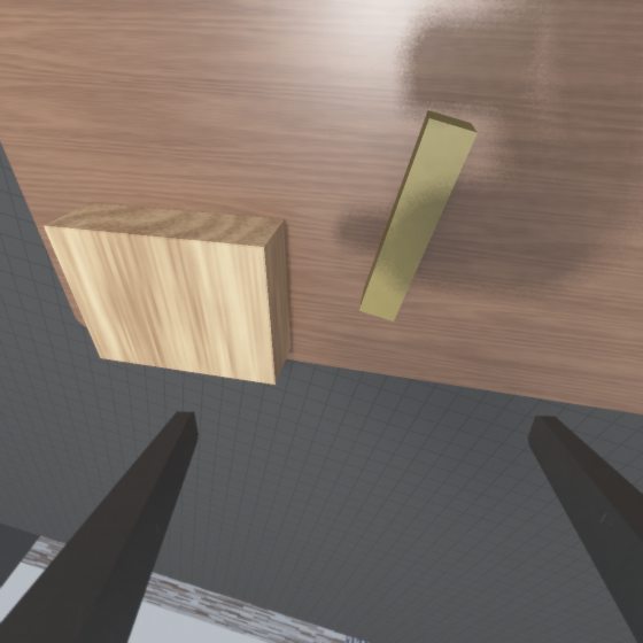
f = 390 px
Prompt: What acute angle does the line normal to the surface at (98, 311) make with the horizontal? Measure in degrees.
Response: 90

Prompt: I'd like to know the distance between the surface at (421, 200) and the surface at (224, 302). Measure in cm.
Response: 12

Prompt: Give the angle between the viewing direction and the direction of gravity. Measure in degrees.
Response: 37

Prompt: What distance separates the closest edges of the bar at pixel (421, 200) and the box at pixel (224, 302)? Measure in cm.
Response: 5

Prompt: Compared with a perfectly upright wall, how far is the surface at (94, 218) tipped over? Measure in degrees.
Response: 0

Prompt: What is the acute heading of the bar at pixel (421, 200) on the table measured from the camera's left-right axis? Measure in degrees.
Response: 77

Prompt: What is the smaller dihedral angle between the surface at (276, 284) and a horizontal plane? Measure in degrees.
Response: 90

